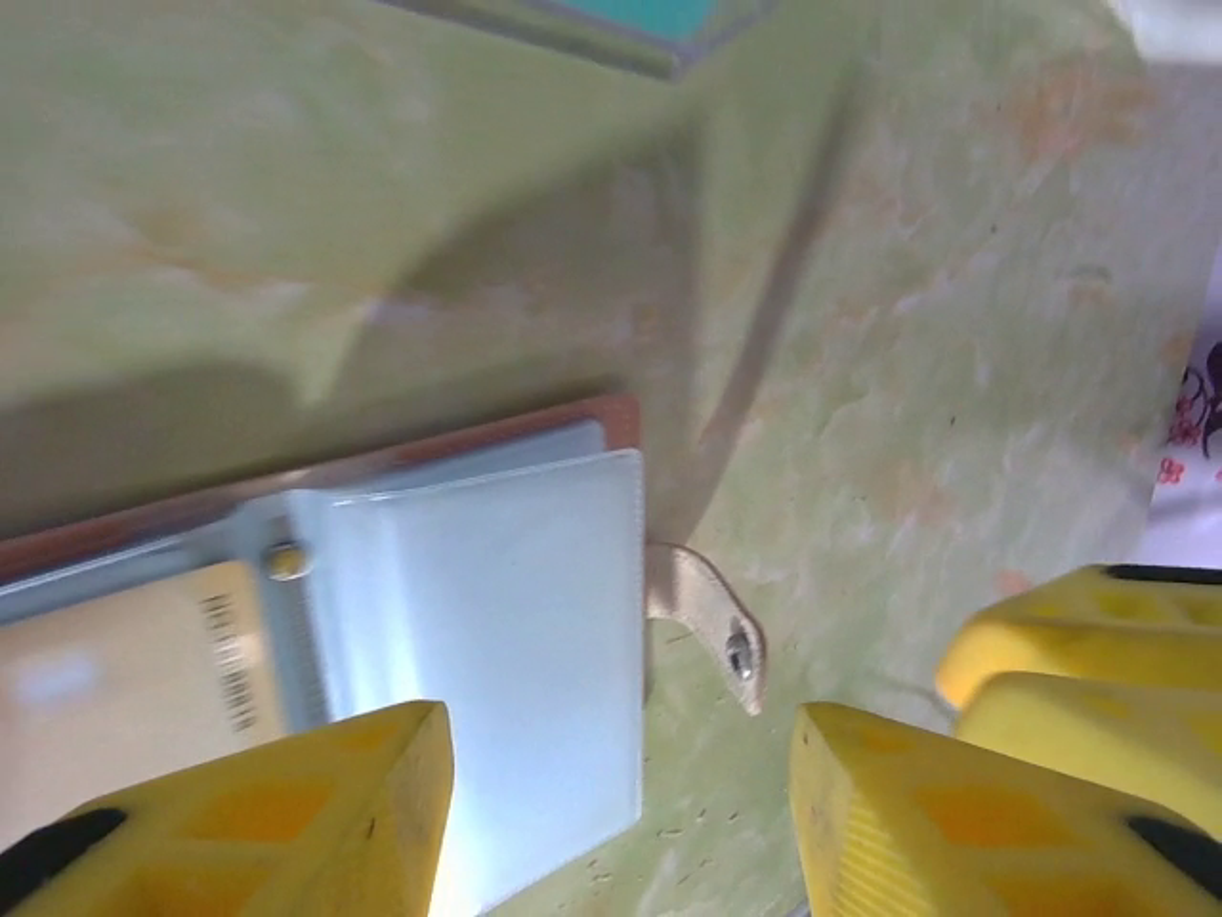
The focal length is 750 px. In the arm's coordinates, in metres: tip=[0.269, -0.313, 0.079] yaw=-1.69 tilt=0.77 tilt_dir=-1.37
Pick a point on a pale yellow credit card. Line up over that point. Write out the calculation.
Pale yellow credit card: pixel (134, 686)
Where the gripper would land: (416, 557)
Error right in the picture ≈ -0.045 m
Error up in the picture ≈ -0.008 m
Picture right, in the arm's axes = (cos(yaw), sin(yaw)) = (cos(-1.69), sin(-1.69)) = (-0.119, -0.993)
Picture up, in the arm's axes = (-sin(yaw), cos(yaw)) = (0.993, -0.119)
Move = error right × picture right + error up × picture up = -0.045 × (-0.119, -0.993) + (-0.008) × (0.993, -0.119) = (-0.003, 0.046) m
Target = tip + move = (0.269, -0.313) + (-0.003, 0.046) = (0.266, -0.267) m
Distance to move = √((-0.003)² + 0.046²) = 0.046 m
Already lined up (within 0.02 m)? 0.046 ≥ 0.02, so no
